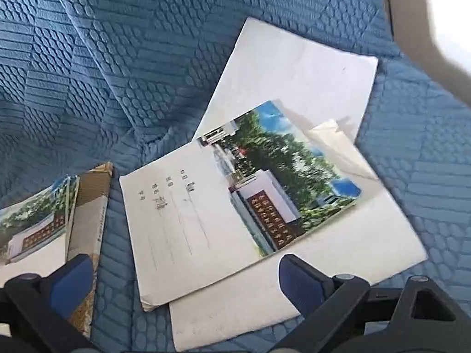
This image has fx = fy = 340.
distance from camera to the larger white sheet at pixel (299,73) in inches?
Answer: Looks like 14.2 inches.
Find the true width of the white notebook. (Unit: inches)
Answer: I'd put it at 7.7 inches.
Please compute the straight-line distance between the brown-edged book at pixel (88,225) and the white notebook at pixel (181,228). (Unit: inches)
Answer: Looks like 4.2 inches.
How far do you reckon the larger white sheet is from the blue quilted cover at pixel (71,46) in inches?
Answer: The distance is about 10.3 inches.
